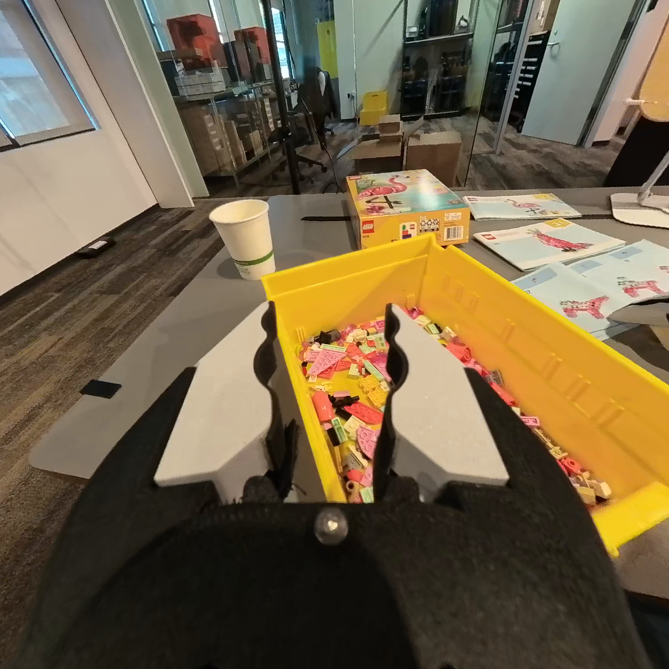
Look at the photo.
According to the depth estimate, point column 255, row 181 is 349 cm from the camera.
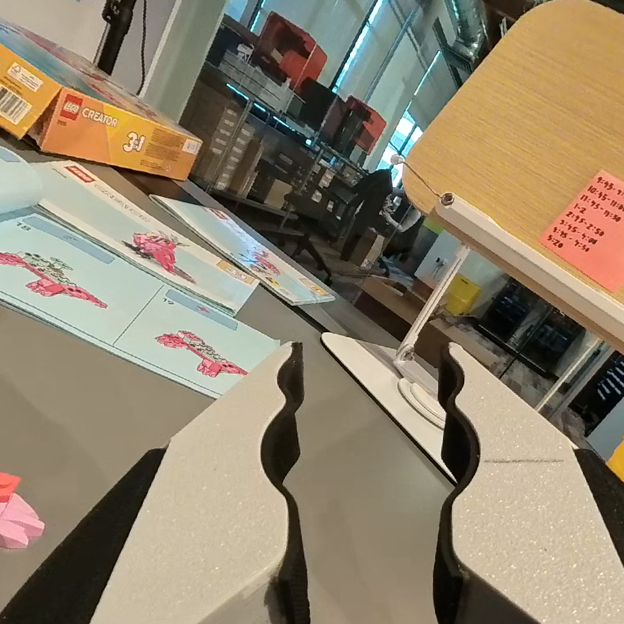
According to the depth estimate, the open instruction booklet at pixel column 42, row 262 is 32 cm from the camera.
